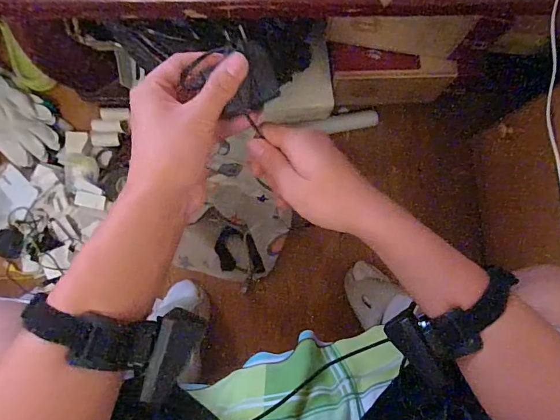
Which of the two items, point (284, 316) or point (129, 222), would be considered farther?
point (284, 316)

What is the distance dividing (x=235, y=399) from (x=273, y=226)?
40.9cm

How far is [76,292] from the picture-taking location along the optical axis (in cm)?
29.3

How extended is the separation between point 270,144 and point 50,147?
753 millimetres

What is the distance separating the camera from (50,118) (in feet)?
3.12

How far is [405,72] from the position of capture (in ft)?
2.38

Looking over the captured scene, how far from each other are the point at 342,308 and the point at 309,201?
598 mm

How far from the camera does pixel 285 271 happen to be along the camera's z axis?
0.90 metres

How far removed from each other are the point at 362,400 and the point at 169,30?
1.760 feet

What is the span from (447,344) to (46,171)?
34.60 inches

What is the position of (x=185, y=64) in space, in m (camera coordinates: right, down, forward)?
(-0.075, -0.119, 0.355)

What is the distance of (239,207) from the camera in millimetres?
844

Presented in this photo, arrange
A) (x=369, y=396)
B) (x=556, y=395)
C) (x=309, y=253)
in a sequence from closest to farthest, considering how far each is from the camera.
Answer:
1. (x=556, y=395)
2. (x=369, y=396)
3. (x=309, y=253)

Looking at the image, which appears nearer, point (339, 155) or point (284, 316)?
point (339, 155)

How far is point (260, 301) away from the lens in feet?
2.99

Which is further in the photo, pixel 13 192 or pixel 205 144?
pixel 13 192

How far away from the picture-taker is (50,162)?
92.3 cm

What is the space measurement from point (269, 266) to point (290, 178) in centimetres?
57.7

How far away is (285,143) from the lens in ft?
1.15

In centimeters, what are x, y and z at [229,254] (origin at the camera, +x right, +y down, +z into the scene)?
(-10.6, 10.1, 89.5)

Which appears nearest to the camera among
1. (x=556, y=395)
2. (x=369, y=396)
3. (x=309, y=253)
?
(x=556, y=395)

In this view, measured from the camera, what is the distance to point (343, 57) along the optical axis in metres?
0.73

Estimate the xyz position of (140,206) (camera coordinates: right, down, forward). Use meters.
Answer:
(-0.100, -0.001, 0.310)
